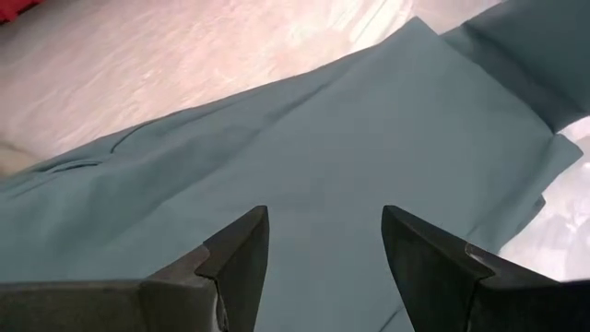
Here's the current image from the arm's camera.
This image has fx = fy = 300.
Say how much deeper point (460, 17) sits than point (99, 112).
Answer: About 117 mm further away.
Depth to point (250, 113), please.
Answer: Depth: 273 mm.
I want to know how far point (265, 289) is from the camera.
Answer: Maybe 205 mm.
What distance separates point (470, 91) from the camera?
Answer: Around 313 mm.
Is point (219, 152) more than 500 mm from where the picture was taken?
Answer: No.
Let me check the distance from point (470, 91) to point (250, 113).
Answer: It comes to 232 mm.
